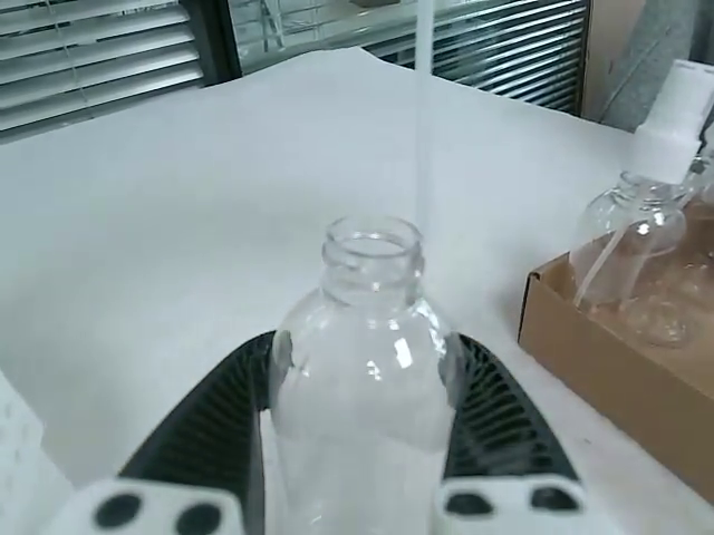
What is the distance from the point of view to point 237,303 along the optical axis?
31.6 cm

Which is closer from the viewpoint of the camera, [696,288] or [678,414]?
[678,414]

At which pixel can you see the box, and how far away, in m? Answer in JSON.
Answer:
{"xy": [591, 334], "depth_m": 0.221}

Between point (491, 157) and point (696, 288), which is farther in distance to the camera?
point (491, 157)

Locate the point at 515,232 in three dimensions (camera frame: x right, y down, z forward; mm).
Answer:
(107, -26, 365)

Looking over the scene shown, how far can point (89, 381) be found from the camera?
0.27 meters

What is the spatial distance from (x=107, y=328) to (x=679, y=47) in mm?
479

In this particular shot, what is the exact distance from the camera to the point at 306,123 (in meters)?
0.56

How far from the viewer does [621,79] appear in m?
0.46

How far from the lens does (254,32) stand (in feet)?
2.33

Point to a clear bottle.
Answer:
(363,369)

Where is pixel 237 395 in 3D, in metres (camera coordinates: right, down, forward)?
(-0.028, 0.027, 0.106)

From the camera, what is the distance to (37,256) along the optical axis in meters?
0.36

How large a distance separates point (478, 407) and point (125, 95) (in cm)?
69.4

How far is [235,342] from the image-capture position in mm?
287

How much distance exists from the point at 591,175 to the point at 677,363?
209 mm

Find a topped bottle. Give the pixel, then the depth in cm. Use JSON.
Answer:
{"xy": [642, 222], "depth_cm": 20.1}

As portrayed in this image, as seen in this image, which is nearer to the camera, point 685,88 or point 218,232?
point 685,88

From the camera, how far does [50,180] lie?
46.4 centimetres

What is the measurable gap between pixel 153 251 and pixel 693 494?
346 millimetres
